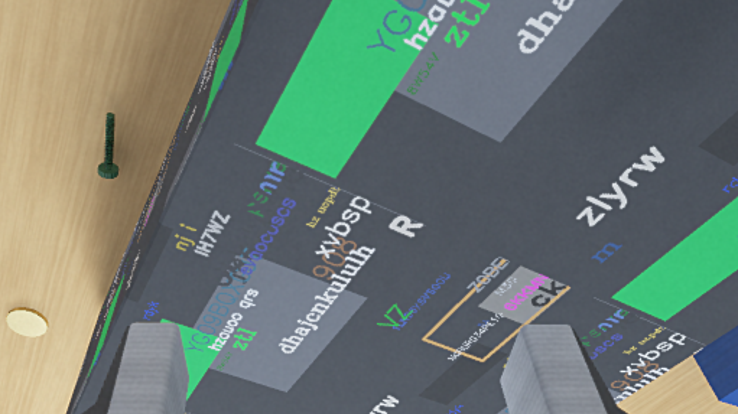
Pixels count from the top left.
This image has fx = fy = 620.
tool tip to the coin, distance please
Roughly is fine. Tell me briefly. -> roughly 201 mm
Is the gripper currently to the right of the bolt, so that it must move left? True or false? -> true
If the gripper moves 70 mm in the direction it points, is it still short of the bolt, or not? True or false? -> true
